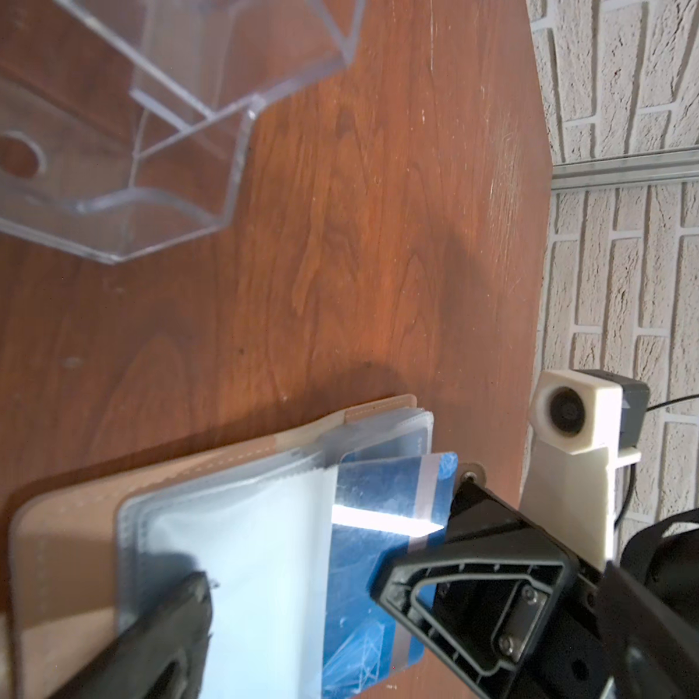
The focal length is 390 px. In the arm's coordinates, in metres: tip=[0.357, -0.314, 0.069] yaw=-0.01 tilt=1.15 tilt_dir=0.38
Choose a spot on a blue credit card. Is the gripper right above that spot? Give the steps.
Blue credit card: at (388, 494)
Going straight down, the gripper lands at: (272, 538)
Gap right in the image: about 0.041 m
Gap up in the image: about -0.001 m
Image right, in the arm's axes = (cos(yaw), sin(yaw)) = (cos(-0.01), sin(-0.01)) = (1.000, -0.010)
Image up, in the arm's axes = (-sin(yaw), cos(yaw)) = (0.010, 1.000)
Move = gap right * image right + gap up * image up = 0.041 * (1.000, -0.010) + (-0.001) * (0.010, 1.000) = (0.041, -0.001) m
Target = tip + move = (0.357, -0.314) + (0.041, -0.001) = (0.398, -0.315) m
Length of the move = sqrt(0.041^2 + (-0.001)^2) = 0.041 m
Lined up (within 0.02 m)? 0.041 >= 0.02, so no
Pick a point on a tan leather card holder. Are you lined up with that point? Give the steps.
Tan leather card holder: at (63, 532)
Going straight down, the gripper lands at: (272, 538)
Gap right in the image: about -0.044 m
Gap up in the image: about 0.023 m
Image right, in the arm's axes = (cos(yaw), sin(yaw)) = (cos(-0.01), sin(-0.01)) = (1.000, -0.010)
Image up, in the arm's axes = (-sin(yaw), cos(yaw)) = (0.010, 1.000)
Move = gap right * image right + gap up * image up = -0.044 * (1.000, -0.010) + 0.023 * (0.010, 1.000) = (-0.044, 0.023) m
Target = tip + move = (0.357, -0.314) + (-0.044, 0.023) = (0.313, -0.291) m
Length of the move = sqrt((-0.044)^2 + 0.023^2) = 0.050 m
Lined up (within 0.02 m)? 0.050 >= 0.02, so no
